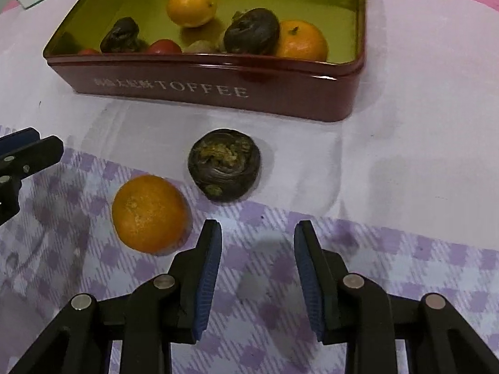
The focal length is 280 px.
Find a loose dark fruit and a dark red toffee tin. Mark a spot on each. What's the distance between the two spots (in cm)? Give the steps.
Loose dark fruit: at (223, 170), depth ≈ 13.9 cm
Dark red toffee tin: at (212, 92), depth ≈ 16.4 cm
Gap in the image plane ≈ 4.6 cm
Depth gap = 16.4 - 13.9 = 2.5 cm
Total distance = sqrt(gap in the image plane^2 + depth gap^2) = sqrt(4.6^2 + 2.5^2) = 5.2 cm
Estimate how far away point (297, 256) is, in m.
0.11
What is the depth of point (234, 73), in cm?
14.0
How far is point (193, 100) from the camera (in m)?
0.18
